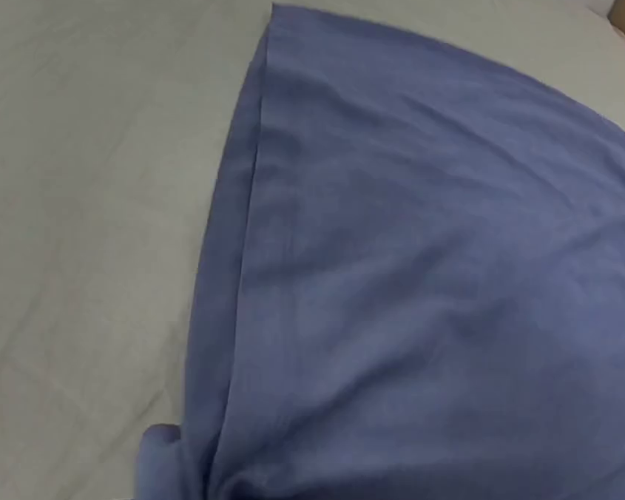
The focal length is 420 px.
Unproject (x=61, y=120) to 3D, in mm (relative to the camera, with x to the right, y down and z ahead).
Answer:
(-131, -77, 195)

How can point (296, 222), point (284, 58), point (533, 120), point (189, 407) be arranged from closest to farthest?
point (189, 407) → point (296, 222) → point (284, 58) → point (533, 120)

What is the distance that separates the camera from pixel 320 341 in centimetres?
16.9

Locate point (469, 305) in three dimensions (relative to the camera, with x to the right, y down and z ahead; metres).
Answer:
(0.078, 0.025, 0.201)

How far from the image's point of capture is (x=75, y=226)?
157 mm

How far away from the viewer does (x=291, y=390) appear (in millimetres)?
151

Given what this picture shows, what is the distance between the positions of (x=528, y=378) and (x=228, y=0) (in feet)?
1.113

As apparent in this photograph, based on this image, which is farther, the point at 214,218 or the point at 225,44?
the point at 225,44

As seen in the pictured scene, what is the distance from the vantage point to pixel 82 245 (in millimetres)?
153

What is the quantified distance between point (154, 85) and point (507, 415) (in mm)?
252

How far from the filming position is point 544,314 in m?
0.211

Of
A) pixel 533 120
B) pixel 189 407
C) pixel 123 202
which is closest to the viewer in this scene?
pixel 189 407

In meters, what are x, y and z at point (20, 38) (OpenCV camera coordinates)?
(-0.208, -0.177, 0.246)

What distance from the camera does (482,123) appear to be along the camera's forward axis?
29.8cm

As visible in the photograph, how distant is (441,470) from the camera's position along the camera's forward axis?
15.1 cm

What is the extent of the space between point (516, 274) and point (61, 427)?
229 mm

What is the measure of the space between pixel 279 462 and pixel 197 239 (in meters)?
0.093

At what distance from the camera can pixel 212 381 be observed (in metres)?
0.145

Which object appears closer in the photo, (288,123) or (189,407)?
(189,407)

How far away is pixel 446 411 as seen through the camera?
16.7cm

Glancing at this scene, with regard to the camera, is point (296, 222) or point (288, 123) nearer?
point (296, 222)

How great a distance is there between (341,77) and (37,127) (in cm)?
20.0

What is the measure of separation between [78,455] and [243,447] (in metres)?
0.057
